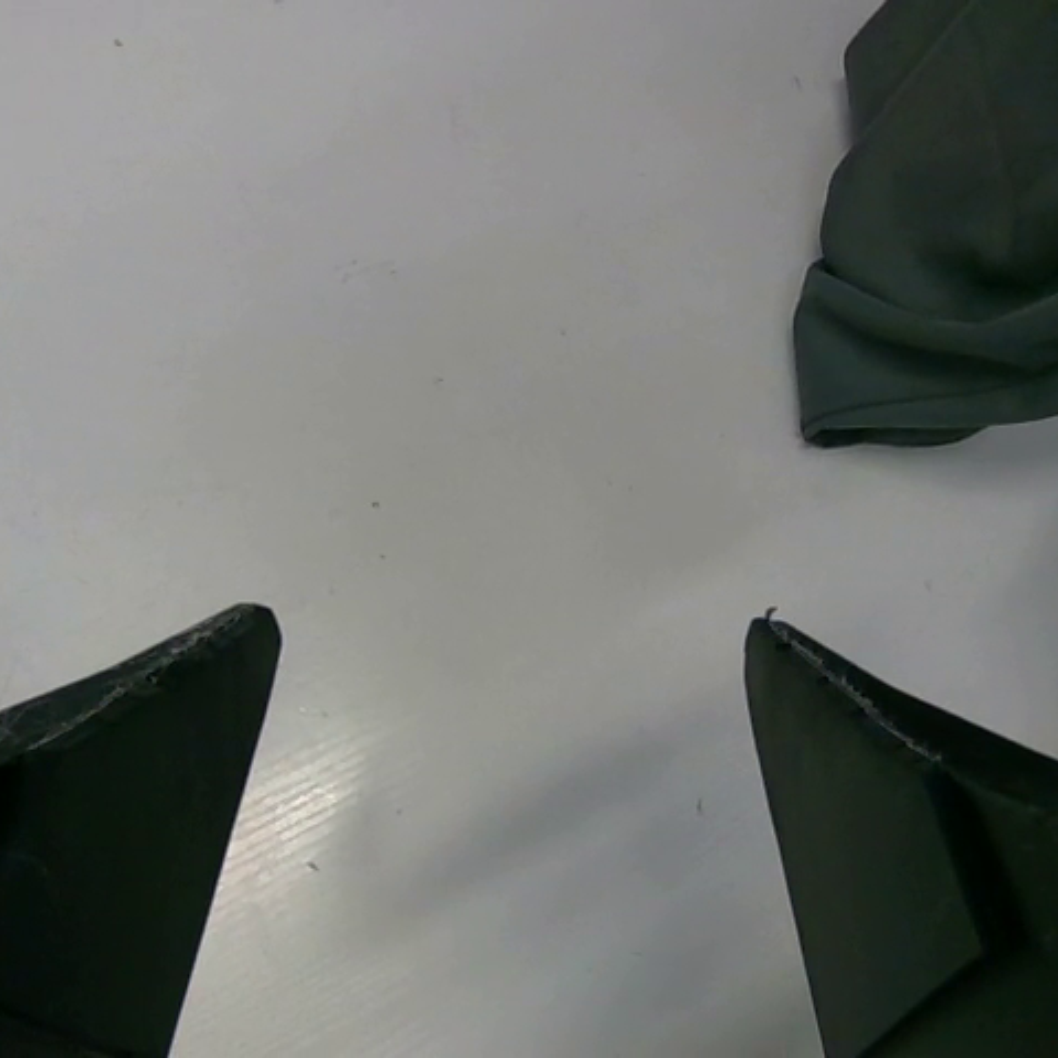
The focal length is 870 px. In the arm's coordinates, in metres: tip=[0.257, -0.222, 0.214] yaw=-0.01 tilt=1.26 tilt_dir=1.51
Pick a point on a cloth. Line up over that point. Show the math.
Cloth: at (1032, 236)
Going straight down, the gripper lands at: (443, 764)
Error right in the picture ≈ 0.206 m
Error up in the picture ≈ 0.188 m
Picture right, in the arm's axes = (cos(yaw), sin(yaw)) = (cos(-0.01), sin(-0.01)) = (1.000, -0.010)
Picture up, in the arm's axes = (-sin(yaw), cos(yaw)) = (0.010, 1.000)
Move = error right · picture right + error up · picture up = 0.206 · (1.000, -0.010) + 0.188 · (0.010, 1.000) = (0.208, 0.186) m
Goal = tip + move = (0.257, -0.222) + (0.208, 0.186) = (0.465, -0.036) m
Distance to move = √(0.208² + 0.186²) = 0.279 m
Lined up already (within 0.02 m)? 0.279 ≥ 0.02, so no
